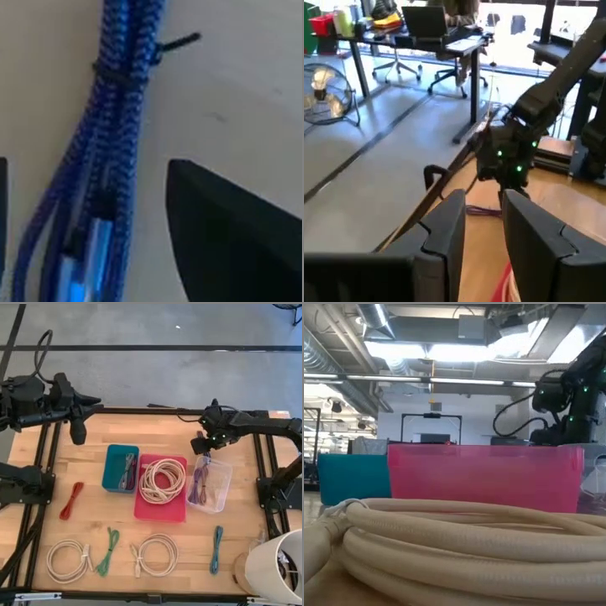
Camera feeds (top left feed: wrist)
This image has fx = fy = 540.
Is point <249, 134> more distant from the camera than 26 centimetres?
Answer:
no
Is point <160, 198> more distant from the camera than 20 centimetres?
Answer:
no
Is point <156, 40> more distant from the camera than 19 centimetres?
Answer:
no
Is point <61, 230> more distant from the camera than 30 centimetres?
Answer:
no
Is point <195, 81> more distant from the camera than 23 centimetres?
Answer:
no
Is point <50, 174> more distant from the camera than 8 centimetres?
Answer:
yes
